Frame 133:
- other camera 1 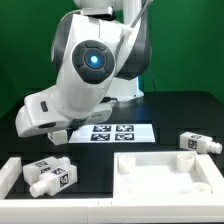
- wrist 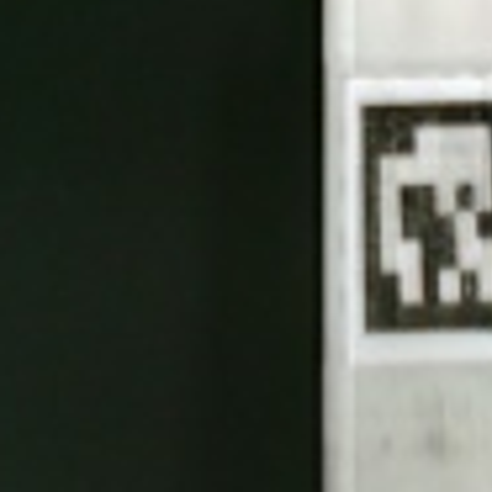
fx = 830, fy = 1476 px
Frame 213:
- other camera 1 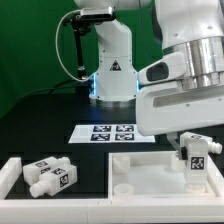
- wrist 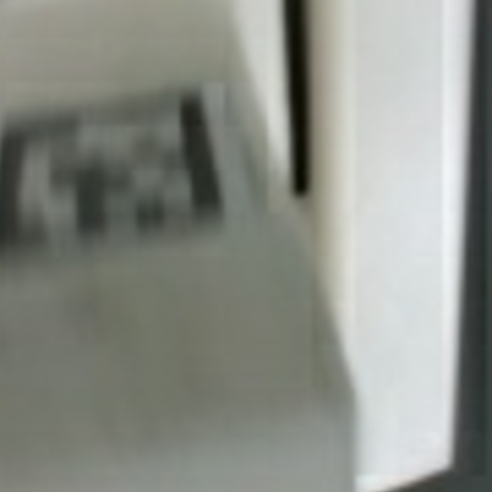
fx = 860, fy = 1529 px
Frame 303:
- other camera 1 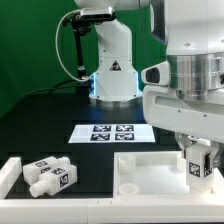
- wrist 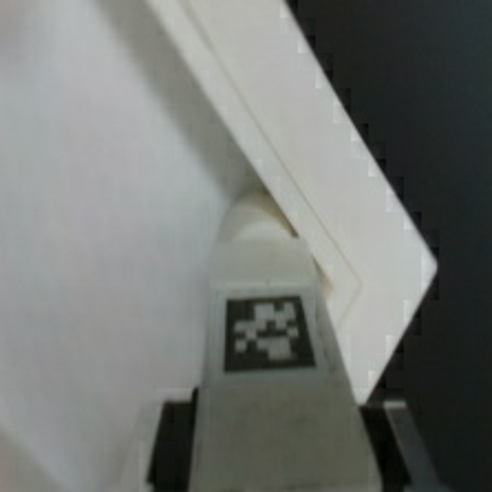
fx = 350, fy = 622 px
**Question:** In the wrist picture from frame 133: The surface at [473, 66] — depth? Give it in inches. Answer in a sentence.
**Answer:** The camera is separated from the surface at [473, 66] by 4.5 in.

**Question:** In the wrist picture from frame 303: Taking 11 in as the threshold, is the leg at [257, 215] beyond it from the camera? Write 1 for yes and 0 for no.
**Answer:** 0

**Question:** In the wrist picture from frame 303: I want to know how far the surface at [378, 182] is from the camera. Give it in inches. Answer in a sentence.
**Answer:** Looking through the camera, the surface at [378, 182] is about 4.8 in away.

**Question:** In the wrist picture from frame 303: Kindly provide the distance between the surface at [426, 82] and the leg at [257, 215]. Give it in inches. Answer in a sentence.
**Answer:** Measured in 3D, the distance from the surface at [426, 82] to the leg at [257, 215] is 3.1 in.

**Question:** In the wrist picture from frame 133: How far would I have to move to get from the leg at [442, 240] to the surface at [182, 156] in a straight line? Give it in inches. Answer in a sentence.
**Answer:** The vector from the leg at [442, 240] to the surface at [182, 156] has a length of 2.3 in.

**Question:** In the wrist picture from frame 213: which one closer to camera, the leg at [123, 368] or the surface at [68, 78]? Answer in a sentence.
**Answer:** Between the leg at [123, 368] and the surface at [68, 78], the one more in the foreground is the leg at [123, 368].

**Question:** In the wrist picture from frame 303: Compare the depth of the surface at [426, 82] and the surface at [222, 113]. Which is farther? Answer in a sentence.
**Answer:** Seen from the camera, of the surface at [426, 82] and the surface at [222, 113] the further one is the surface at [426, 82].

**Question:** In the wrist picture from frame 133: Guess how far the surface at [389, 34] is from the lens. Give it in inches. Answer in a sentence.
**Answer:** The distance between the camera and the surface at [389, 34] comes out to 4.6 in.

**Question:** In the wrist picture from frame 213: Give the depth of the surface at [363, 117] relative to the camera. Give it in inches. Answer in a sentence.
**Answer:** From where the picture was taken, the surface at [363, 117] is about 5.2 in away.

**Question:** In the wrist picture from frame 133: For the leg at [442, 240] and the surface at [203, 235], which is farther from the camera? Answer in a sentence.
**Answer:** Measured from the camera, the farther of the leg at [442, 240] and the surface at [203, 235] is the surface at [203, 235].

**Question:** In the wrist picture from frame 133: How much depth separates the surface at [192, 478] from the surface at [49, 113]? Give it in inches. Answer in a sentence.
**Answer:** Seen from the camera, the surface at [49, 113] lies further off than the surface at [192, 478] by about 0.9 in.

